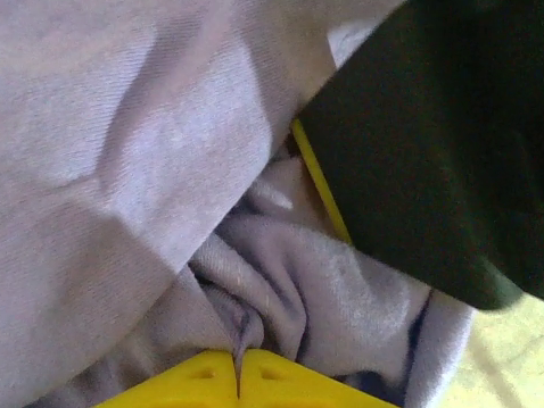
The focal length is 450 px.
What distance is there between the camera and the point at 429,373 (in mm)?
105

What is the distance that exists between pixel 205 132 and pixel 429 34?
0.145 ft

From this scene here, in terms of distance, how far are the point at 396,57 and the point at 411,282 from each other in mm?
57

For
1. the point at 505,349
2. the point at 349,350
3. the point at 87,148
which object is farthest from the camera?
the point at 505,349

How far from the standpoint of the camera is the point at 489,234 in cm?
8.0

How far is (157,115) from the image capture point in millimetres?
85

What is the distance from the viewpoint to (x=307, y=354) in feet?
0.346

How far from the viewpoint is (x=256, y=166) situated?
96mm

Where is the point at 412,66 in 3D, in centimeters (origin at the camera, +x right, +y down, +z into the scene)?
(2.2, -2.1, 7.1)

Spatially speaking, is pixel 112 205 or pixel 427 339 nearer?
pixel 112 205

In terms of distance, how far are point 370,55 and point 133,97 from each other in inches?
1.76

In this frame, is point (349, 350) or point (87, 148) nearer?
point (87, 148)

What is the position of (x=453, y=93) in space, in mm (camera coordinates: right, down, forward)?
(28, -17, 72)

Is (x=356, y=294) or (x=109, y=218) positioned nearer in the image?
(x=109, y=218)

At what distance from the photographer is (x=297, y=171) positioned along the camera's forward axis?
107 millimetres

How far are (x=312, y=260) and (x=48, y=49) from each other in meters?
0.071

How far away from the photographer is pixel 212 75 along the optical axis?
8.9 centimetres

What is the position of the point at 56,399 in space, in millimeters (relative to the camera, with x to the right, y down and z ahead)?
(-47, 43, 93)

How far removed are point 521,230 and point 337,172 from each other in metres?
0.036

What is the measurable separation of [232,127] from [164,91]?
1.6cm

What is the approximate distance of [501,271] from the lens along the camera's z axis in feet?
0.272

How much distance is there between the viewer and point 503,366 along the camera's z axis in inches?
7.48

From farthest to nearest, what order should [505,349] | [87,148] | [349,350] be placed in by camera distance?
[505,349], [349,350], [87,148]
